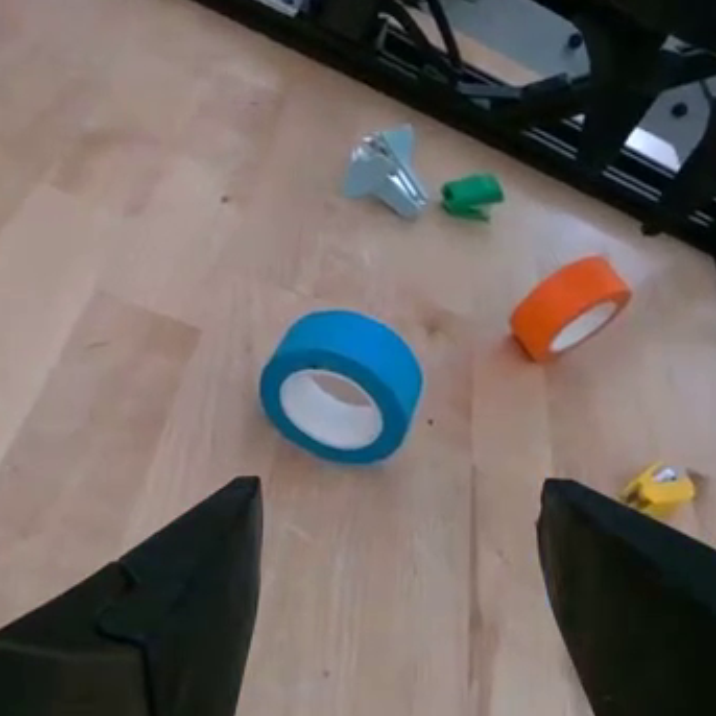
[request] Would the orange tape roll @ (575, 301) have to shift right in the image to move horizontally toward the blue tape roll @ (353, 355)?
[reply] No.
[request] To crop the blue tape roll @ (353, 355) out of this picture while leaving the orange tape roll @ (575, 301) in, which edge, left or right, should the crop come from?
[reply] Left.
